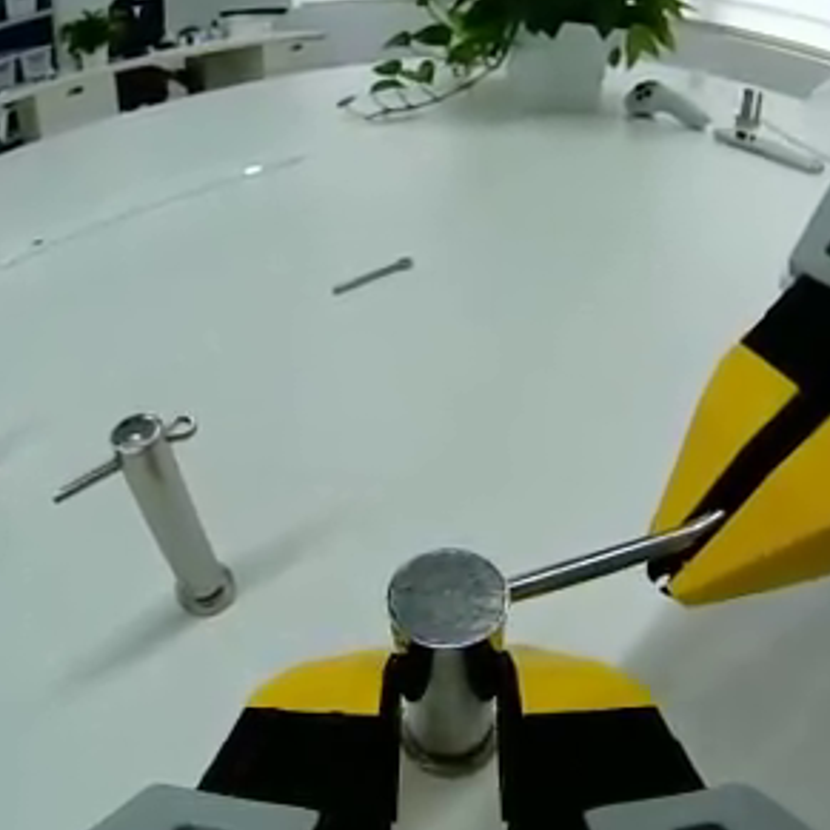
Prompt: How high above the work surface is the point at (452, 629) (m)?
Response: 0.062 meters

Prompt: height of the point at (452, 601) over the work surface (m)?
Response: 0.062 meters

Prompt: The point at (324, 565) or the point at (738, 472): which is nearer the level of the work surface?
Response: the point at (324, 565)

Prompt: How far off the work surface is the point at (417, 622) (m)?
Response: 0.062 meters

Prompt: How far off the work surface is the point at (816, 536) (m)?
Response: 0.074 meters

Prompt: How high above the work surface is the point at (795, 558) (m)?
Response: 0.068 meters

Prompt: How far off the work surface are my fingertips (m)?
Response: 0.031 meters

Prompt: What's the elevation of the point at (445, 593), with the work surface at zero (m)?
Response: 0.062 meters

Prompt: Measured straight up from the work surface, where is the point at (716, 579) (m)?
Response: 0.060 meters

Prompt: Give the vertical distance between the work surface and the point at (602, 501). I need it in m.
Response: 0.000 meters

